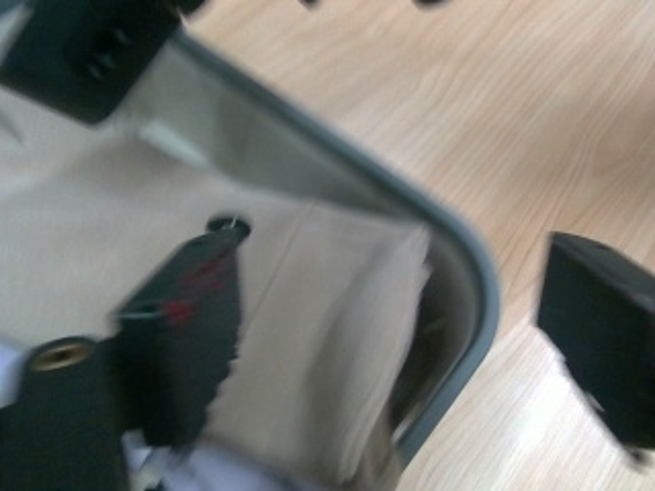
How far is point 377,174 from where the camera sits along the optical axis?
17.0cm

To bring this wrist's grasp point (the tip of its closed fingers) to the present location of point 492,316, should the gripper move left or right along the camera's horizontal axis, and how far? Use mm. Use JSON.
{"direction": "right", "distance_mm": 37}

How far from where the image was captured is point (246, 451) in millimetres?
95

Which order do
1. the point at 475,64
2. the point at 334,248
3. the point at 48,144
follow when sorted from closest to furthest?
the point at 334,248, the point at 48,144, the point at 475,64

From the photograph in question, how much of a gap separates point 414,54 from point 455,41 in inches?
1.35

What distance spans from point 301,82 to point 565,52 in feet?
0.642

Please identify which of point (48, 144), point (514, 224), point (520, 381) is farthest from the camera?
point (514, 224)

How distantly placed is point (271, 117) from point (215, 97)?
39 millimetres

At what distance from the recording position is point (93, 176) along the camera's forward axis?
15.1 cm

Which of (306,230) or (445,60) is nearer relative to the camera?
(306,230)

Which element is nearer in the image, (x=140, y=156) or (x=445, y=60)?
(x=140, y=156)

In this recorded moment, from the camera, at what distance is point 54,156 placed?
0.156 meters

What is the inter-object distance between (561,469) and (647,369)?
0.163 m

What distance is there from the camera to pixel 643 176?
10.43 inches

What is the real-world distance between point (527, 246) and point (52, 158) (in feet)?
0.746

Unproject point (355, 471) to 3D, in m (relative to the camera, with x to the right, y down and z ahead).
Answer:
(0.006, 0.048, 0.093)

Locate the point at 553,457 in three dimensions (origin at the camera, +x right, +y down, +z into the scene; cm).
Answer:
(10.3, 9.7, 19.6)

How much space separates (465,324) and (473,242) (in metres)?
0.029

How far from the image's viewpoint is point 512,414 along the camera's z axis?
0.205 meters

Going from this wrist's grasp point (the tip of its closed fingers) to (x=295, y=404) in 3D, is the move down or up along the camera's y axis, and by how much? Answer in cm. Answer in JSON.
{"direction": "down", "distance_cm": 2.8}

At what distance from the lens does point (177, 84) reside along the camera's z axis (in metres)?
0.230

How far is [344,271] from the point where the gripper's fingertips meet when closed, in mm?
17

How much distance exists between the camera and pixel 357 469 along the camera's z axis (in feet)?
0.305

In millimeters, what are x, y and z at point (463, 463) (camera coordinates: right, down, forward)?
(61, 98, 196)

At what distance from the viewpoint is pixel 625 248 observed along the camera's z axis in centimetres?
24.3

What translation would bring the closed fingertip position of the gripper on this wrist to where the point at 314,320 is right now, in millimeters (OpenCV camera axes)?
(-19, 12, 3)

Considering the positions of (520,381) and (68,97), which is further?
(520,381)
